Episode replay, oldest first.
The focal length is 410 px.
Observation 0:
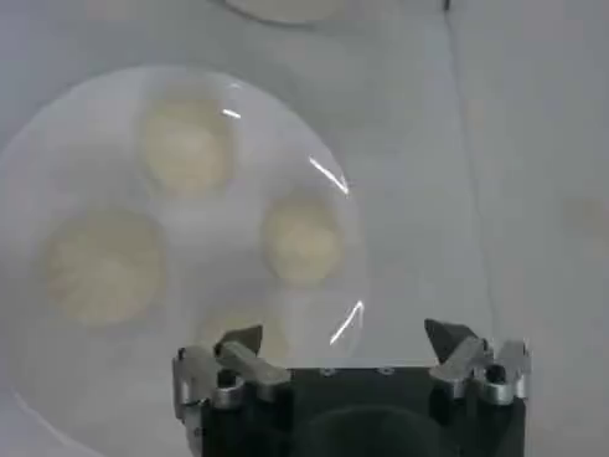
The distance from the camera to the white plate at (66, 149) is 291 millimetres.
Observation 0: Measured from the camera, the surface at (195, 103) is 348 millimetres away.
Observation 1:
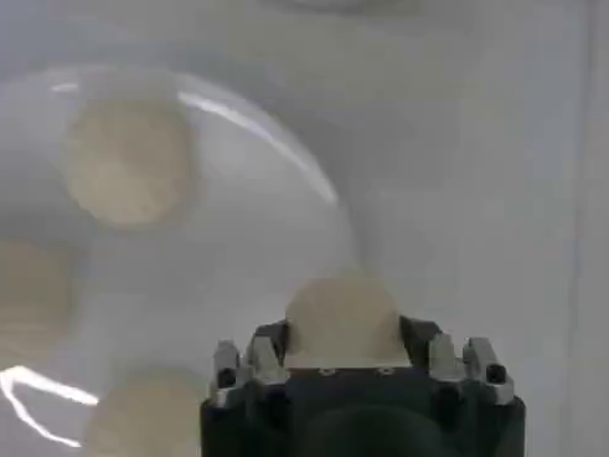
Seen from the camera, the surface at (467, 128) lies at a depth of 372 millimetres.
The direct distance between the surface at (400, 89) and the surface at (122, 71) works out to 221 millimetres.
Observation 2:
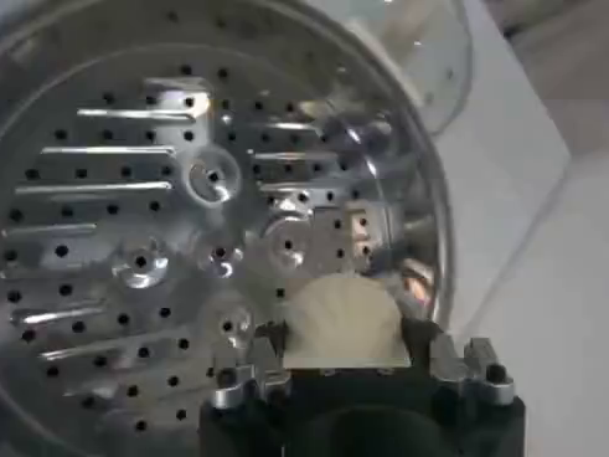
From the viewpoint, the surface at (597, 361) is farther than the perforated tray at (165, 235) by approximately 139 millimetres.
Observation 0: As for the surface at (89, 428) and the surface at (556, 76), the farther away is the surface at (556, 76).
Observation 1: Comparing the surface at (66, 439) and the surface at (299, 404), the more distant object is the surface at (66, 439).
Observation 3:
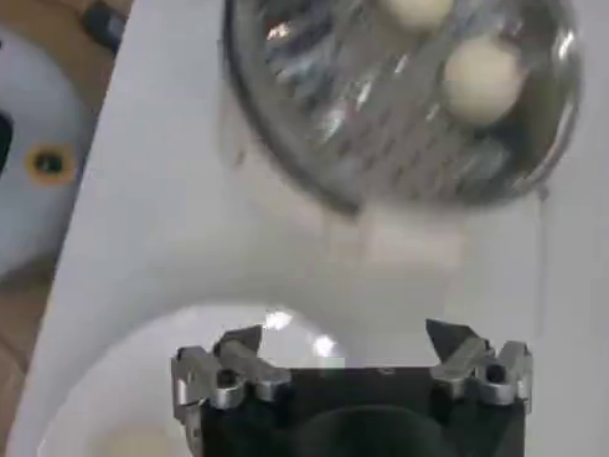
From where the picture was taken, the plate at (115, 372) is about 366 millimetres away.
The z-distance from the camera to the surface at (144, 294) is 404 millimetres.
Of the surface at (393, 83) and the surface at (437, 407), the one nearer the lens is the surface at (437, 407).
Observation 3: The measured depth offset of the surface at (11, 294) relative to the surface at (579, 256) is 484 millimetres.
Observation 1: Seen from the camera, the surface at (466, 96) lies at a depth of 373 millimetres.
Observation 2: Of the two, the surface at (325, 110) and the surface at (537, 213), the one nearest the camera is the surface at (325, 110).
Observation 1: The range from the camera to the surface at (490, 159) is 377 millimetres.
